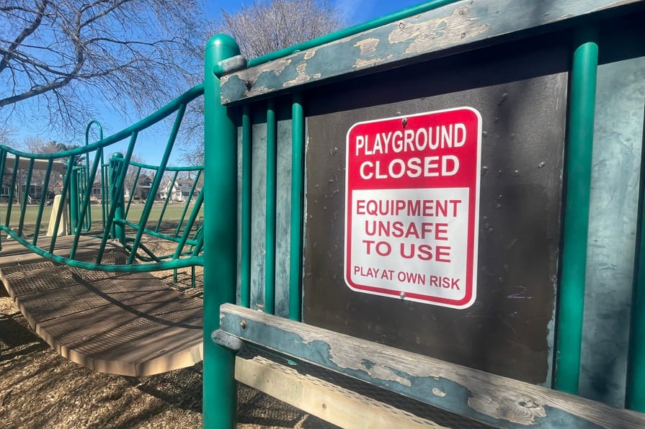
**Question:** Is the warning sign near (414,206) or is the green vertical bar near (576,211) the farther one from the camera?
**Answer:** warning sign

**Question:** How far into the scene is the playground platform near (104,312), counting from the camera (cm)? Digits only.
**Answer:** 275

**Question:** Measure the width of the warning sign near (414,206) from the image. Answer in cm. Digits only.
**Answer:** 30

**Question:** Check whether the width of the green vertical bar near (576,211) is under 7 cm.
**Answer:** Yep

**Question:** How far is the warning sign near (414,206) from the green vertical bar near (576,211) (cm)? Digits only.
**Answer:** 32

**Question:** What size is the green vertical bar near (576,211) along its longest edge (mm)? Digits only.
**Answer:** 684

